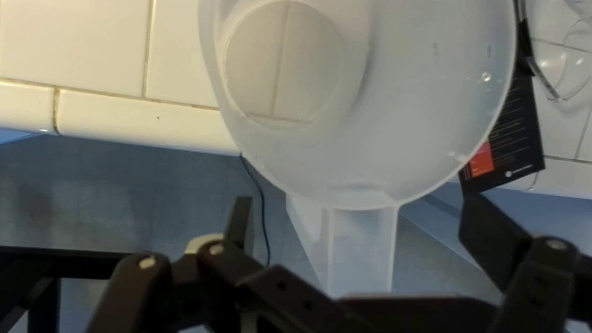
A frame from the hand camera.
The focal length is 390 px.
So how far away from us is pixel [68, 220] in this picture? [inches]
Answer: Approx. 49.2 inches
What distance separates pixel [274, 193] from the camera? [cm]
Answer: Approx. 135.1 centimeters
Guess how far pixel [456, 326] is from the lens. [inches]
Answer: Approx. 3.4 inches
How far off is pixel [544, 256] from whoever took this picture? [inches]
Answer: Approx. 4.4 inches
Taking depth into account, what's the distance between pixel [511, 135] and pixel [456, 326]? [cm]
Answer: Approx. 37.5 centimeters
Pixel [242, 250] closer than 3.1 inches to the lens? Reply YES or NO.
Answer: NO
